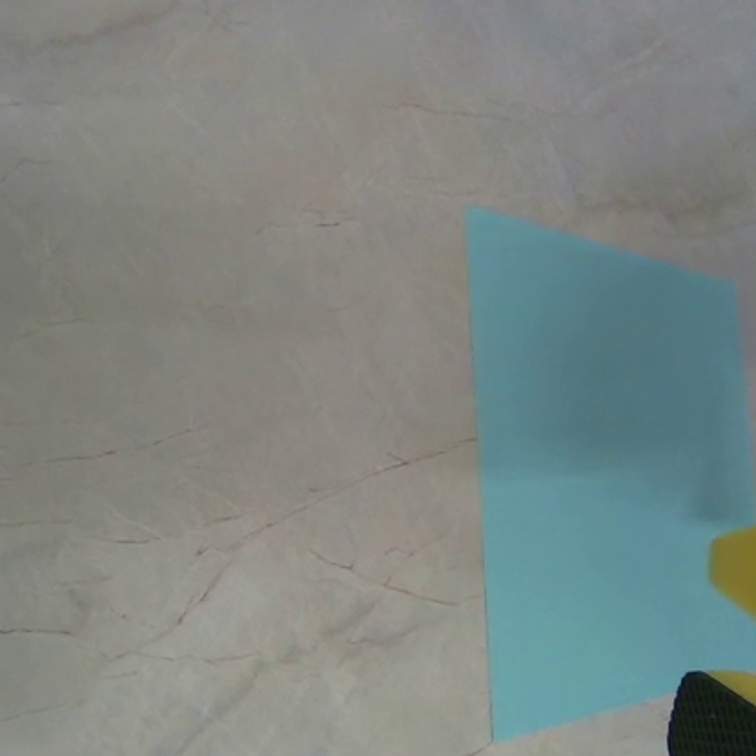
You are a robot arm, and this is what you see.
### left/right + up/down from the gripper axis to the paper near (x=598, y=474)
115 millimetres to the right, 67 millimetres down

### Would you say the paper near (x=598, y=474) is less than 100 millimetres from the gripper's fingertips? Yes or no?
no

